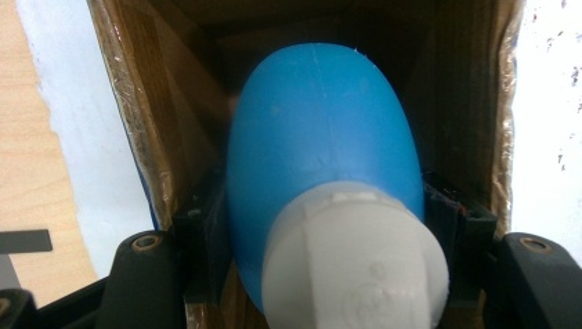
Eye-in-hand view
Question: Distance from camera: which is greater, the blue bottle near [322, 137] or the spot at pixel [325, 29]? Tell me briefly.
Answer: It's the spot at pixel [325, 29].

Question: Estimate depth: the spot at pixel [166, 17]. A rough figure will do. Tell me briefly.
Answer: It's roughly 11 centimeters from the lens.

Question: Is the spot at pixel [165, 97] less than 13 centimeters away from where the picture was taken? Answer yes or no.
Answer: Yes.

